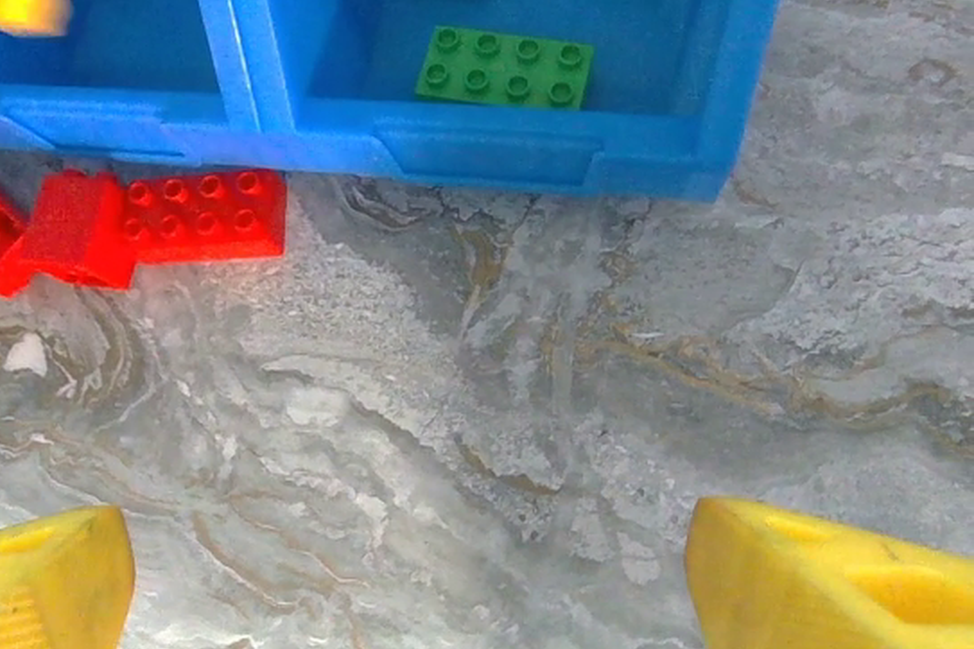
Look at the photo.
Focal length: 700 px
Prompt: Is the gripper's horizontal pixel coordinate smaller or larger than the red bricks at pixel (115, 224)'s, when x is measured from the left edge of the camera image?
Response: Larger.

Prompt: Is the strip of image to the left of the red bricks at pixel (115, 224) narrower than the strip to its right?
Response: Yes.

